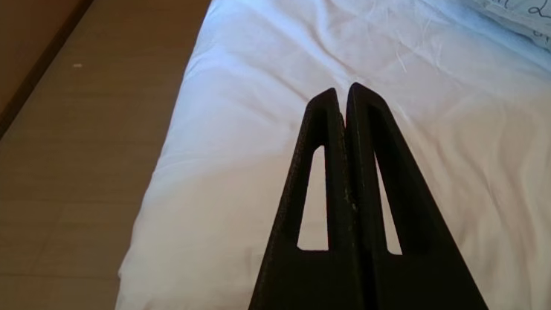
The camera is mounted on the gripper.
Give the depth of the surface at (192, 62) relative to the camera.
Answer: ~685 mm
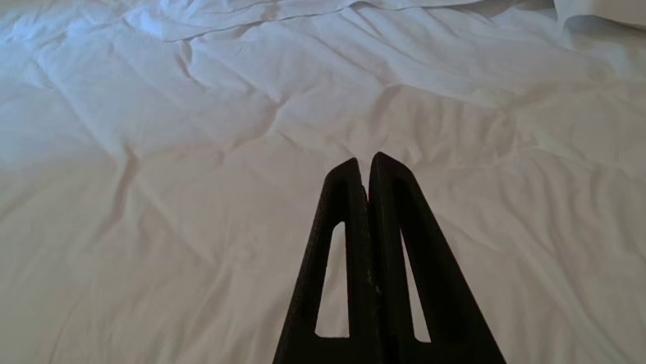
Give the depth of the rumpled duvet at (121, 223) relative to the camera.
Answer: ~536 mm
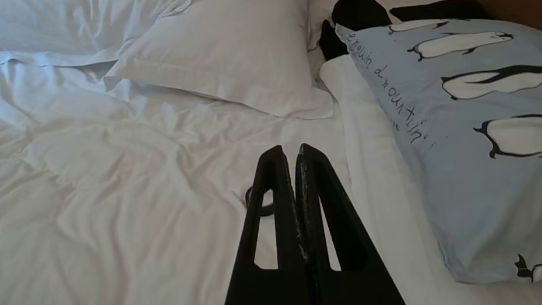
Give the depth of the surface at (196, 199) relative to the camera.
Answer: ~584 mm
